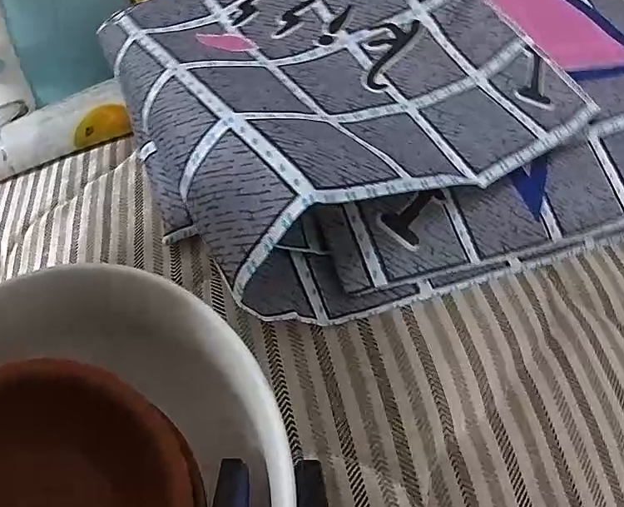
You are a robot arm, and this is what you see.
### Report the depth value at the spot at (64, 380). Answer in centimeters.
11 centimeters

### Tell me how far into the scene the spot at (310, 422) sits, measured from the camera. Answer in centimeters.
15 centimeters

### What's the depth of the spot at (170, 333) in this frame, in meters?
0.12 meters

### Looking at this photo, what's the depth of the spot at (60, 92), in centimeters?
27 centimeters

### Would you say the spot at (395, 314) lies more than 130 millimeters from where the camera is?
Yes

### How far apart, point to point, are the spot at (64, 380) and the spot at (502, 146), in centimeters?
17 centimeters

